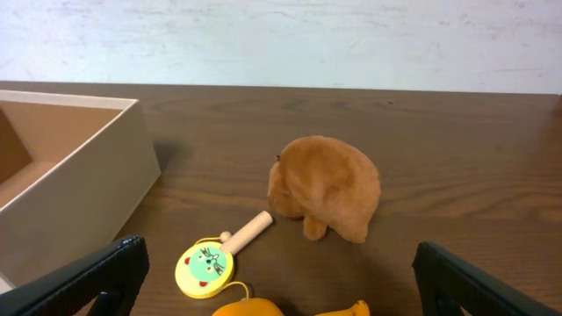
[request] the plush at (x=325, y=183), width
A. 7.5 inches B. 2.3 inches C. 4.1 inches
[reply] C.
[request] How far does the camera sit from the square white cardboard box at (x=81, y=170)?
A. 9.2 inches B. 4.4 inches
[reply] A.
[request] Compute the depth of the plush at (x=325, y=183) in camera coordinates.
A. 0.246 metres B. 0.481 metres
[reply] A.
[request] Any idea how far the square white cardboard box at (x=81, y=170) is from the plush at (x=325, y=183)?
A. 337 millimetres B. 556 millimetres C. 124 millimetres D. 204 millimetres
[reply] D.
